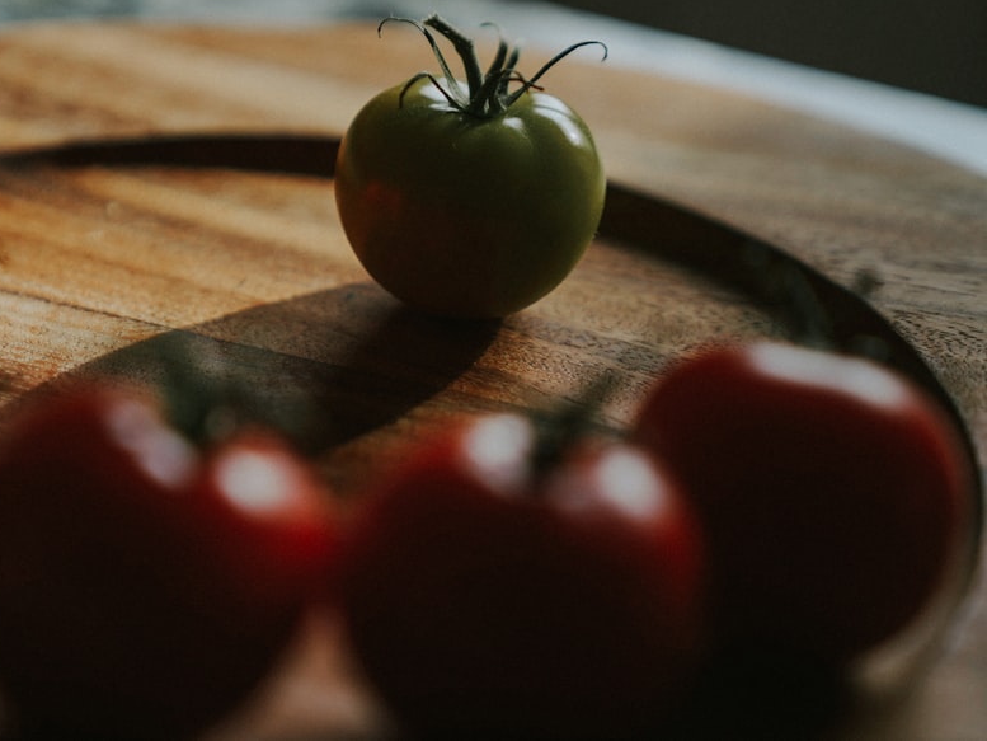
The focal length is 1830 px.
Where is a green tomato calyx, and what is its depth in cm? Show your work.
Position in the image: (478, 79)
Edge pixels: (379, 31), (605, 59)
Apparent size = sqrt((605 - 379)**2 + (59 - 31)**2) = 228 px
True size ~ 3.5 cm
Depth = focal length * true size / apparent size = 1830 * 3.5 / 228 = 28.1 cm
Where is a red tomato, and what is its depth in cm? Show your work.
Position in the image: (523, 589)
Edge pixels: (343, 568), (699, 606)
Apparent size = sqrt((699 - 343)**2 + (606 - 568)**2) = 358 px
True size ~ 3.5 cm
Depth = focal length * true size / apparent size = 1830 * 3.5 / 358 = 17.9 cm
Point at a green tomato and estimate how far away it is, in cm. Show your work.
Position in the image: (469, 188)
Edge pixels: (337, 160), (598, 219)
Apparent size = sqrt((598 - 337)**2 + (219 - 160)**2) = 268 px
True size ~ 4.1 cm
Depth = focal length * true size / apparent size = 1830 * 4.1 / 268 = 28.0 cm
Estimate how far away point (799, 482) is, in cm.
19.3
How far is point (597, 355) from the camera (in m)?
0.295
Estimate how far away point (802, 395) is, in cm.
19.4
